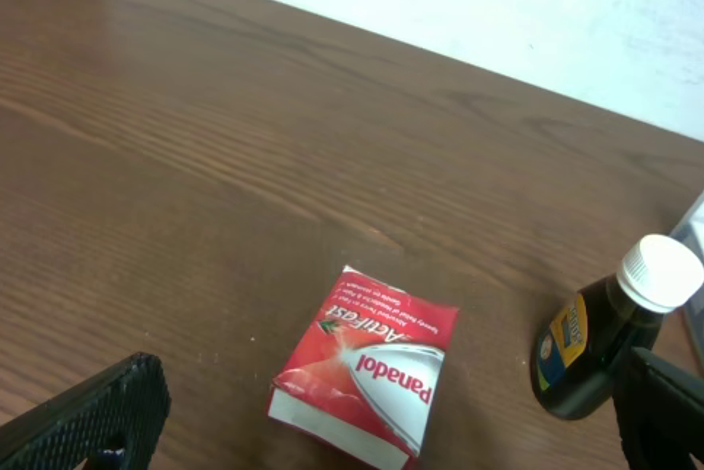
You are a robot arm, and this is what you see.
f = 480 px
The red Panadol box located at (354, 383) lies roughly 13.1 cm from the fingertips.
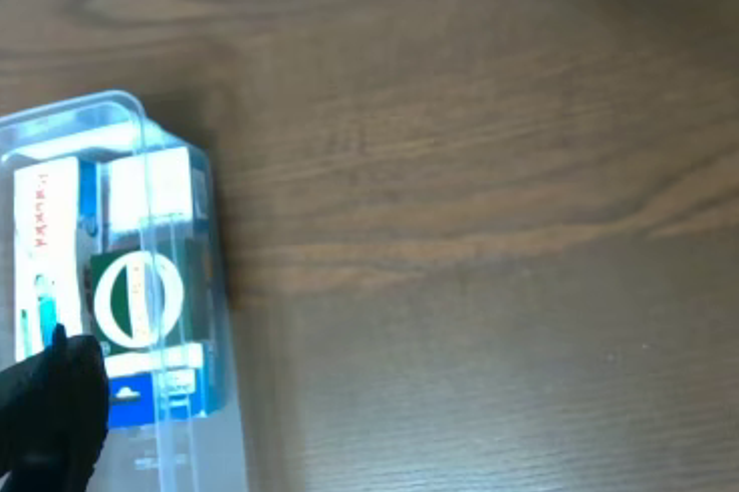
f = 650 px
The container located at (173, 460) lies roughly 35.8 cm from the fingertips.
